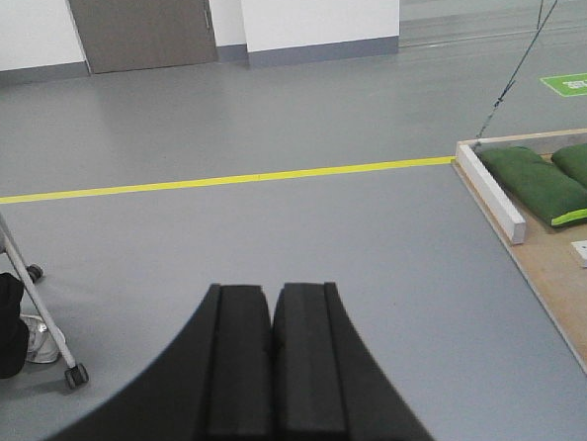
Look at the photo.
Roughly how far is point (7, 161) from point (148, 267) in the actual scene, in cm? 129.2 cm.
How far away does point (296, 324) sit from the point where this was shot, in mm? 109 mm.
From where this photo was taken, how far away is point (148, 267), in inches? 61.7 in.
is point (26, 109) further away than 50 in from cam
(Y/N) Y.
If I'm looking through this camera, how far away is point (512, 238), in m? 1.461 m.
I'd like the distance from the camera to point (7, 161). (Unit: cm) 234.6 cm.
